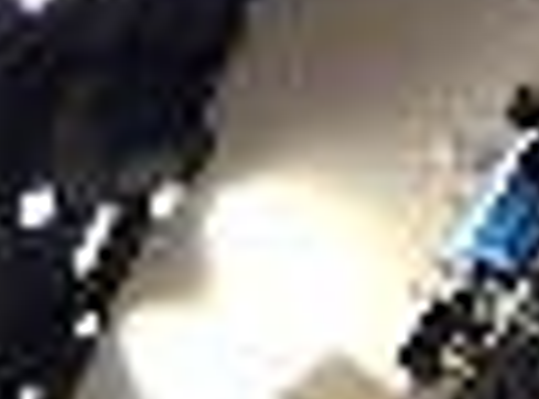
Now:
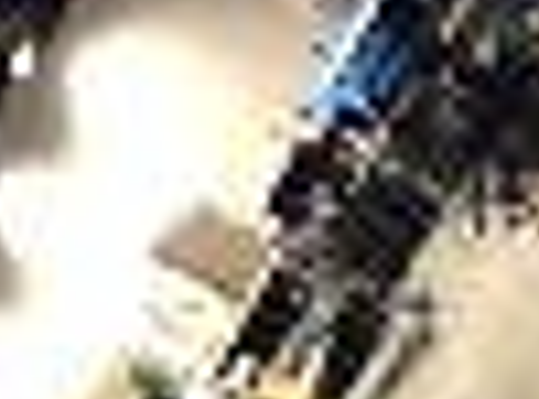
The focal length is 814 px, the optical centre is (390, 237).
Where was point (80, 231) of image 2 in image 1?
[212, 373]
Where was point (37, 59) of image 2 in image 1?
[179, 202]
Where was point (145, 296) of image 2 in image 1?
out of view
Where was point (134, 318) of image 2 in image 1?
out of view
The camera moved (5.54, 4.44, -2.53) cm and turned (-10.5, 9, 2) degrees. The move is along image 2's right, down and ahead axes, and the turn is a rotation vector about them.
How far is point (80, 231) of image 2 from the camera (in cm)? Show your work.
In image 1: (212, 373)
Lens distortion: too large to triangulate
Depth by eye ~ 616.1 cm
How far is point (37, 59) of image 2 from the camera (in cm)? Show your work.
In image 1: (179, 202)
Lens distortion: too large to triangulate
Depth by eye ~ 600.0 cm
